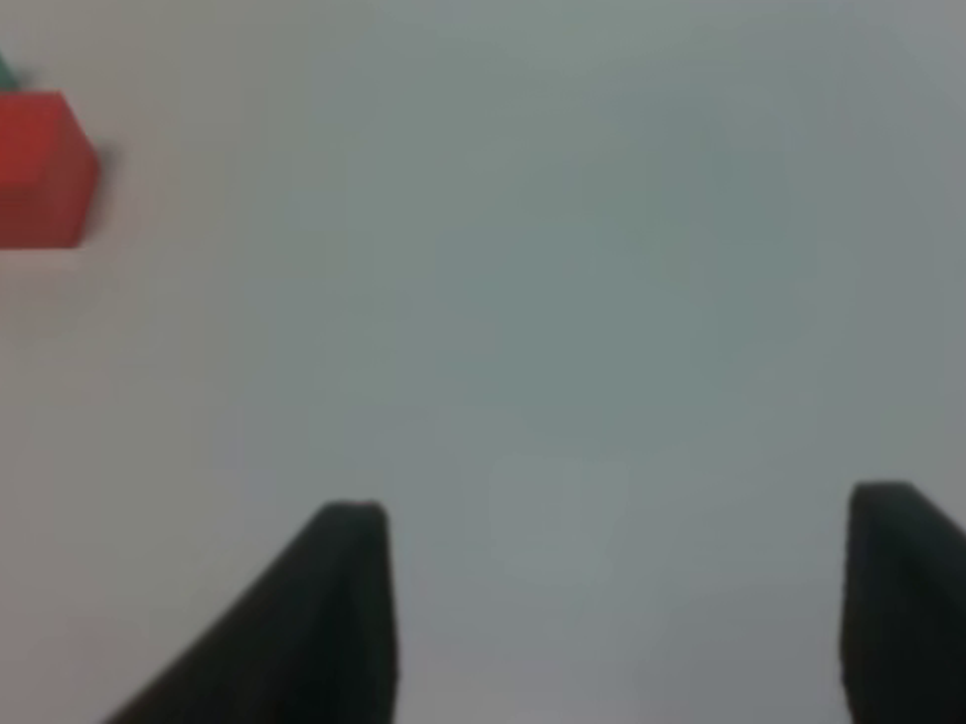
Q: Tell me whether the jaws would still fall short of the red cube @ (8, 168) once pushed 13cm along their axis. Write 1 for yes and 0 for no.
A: 1
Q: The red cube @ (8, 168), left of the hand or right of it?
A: left
